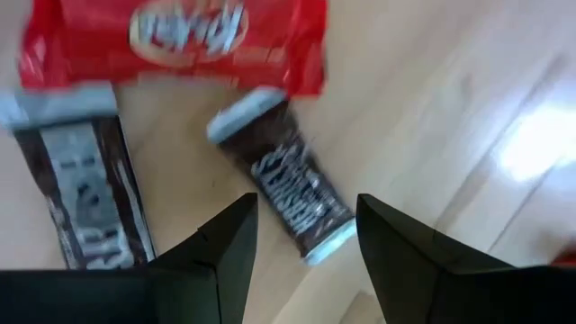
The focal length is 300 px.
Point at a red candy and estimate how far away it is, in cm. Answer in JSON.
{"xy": [247, 43], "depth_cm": 9.5}
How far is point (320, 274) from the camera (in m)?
0.135
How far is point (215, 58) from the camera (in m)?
0.093
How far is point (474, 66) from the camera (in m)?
0.135
